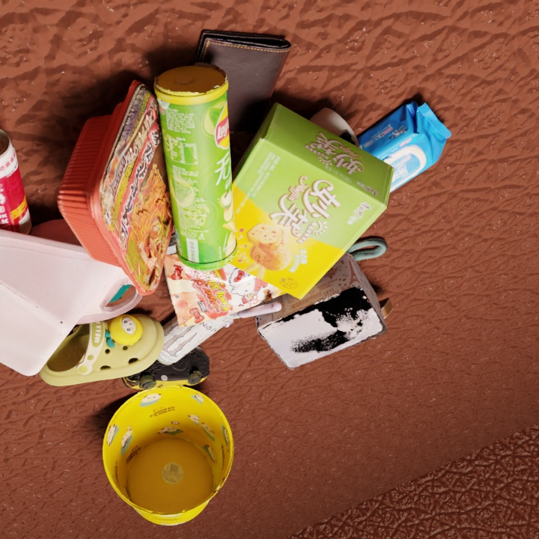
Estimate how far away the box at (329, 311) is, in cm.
111.7
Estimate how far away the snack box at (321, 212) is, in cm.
81.0
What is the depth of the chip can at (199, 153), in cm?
72.4
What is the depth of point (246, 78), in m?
0.71
